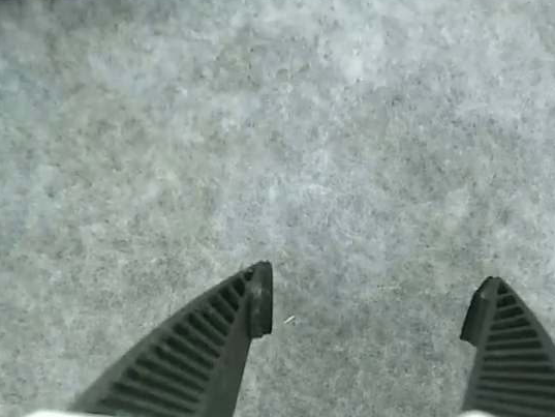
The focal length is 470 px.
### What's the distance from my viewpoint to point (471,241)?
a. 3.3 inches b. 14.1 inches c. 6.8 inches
c. 6.8 inches

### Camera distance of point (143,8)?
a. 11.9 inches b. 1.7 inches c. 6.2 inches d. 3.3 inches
c. 6.2 inches

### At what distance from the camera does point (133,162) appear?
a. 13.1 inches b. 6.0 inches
b. 6.0 inches

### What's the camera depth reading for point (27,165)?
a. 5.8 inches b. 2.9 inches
a. 5.8 inches

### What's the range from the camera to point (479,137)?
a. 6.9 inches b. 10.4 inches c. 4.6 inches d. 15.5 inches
a. 6.9 inches

